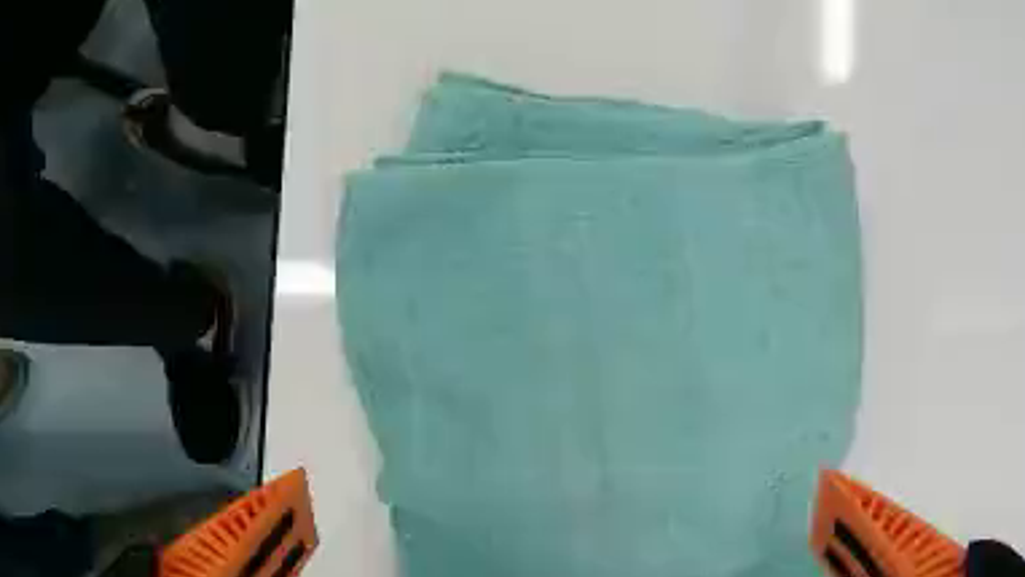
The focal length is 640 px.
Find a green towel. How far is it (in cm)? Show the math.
Pixel: (602, 293)
Opposite edges: (376, 440), (849, 440)
Span in the image = 849 − 376 = 473 px
Actual span ≈ 16.9 cm
Distance = focal length × actual span / span in the image = 640 × 16.9 / 473 = 22.9 cm
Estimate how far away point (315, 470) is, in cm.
23.2
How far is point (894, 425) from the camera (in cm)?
24.8
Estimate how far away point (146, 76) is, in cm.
100.0
